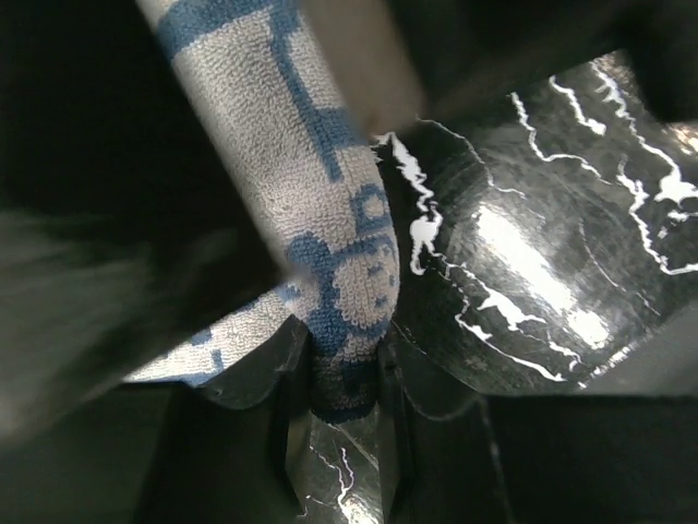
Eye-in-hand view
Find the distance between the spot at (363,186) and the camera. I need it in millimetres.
Approximately 106 millimetres.
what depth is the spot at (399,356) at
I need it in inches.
Roughly 3.9 inches from the viewpoint.
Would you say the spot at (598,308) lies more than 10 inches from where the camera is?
no
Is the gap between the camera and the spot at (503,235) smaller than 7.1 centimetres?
no
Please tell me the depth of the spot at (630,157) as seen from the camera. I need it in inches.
About 5.3 inches from the camera.
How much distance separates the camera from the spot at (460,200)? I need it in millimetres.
The spot at (460,200) sits about 147 millimetres away.
